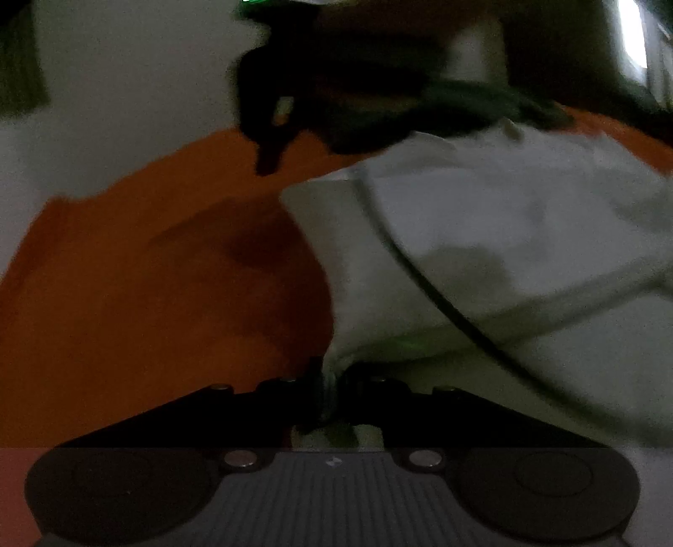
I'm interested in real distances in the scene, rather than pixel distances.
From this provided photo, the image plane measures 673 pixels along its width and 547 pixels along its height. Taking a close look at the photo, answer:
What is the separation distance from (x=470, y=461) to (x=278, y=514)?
4.2 centimetres

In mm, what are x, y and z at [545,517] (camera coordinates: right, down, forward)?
(39, 41, 39)

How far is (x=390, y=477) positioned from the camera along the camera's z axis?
0.189 feet

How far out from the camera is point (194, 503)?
4.7 centimetres

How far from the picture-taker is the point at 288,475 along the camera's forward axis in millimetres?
58

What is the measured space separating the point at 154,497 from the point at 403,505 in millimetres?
49

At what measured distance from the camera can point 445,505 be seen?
0.160 feet

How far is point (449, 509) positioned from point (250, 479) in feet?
0.133

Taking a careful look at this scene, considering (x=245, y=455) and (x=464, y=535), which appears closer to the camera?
(x=464, y=535)

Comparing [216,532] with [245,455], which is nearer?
[216,532]

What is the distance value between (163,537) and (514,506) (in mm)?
64

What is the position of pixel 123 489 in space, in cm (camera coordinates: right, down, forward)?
(-4.4, 3.9, 4.6)

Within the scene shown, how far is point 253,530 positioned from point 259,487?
0.011 m

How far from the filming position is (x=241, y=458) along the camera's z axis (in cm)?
6.2

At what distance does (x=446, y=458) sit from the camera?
0.061m

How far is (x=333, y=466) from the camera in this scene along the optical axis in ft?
0.201

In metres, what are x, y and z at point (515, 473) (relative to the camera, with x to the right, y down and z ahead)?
(0.038, 0.037, 0.052)

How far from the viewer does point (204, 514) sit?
45 millimetres

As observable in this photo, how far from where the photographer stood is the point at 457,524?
44 mm
